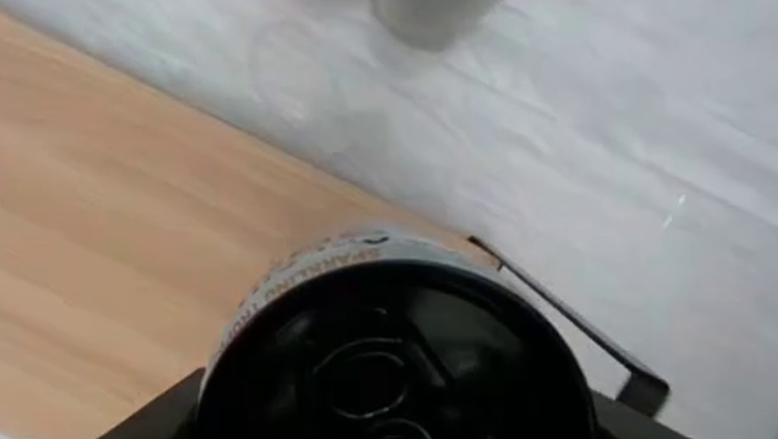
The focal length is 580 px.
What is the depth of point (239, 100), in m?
0.29
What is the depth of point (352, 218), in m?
0.26
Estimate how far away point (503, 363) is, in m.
0.08
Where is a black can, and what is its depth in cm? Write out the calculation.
Location: (396, 422)
Edge pixels: (195, 423), (593, 423)
Apparent size = 593 − 195 = 398 px
True size ≈ 5.8 cm
Distance from the camera = focal length × true size ÷ apparent size = 580 × 5.8 ÷ 398 = 8.5 cm
